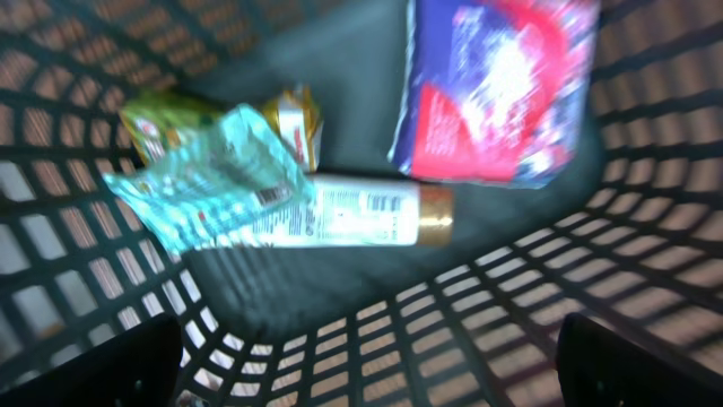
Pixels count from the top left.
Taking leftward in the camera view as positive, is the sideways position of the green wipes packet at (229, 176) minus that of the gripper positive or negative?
positive

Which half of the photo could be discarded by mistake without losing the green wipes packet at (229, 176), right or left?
right

